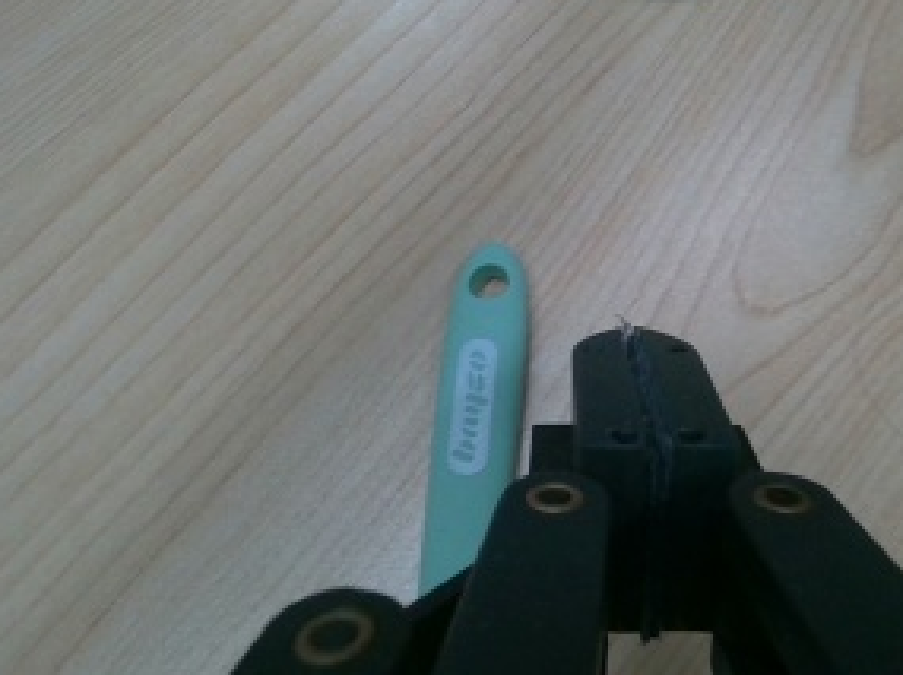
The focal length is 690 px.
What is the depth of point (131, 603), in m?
0.120
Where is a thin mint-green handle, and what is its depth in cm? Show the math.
Pixel: (486, 356)
Edges: (438, 415), (517, 424)
Apparent size = sqrt((517 - 438)^2 + (424 - 415)^2) = 80 px
Actual size: about 1.4 cm
Distance from the camera = focal length * actual size / apparent size = 690 * 1.4 / 80 = 12.1 cm
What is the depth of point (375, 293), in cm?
13.7
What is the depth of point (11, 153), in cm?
15.6
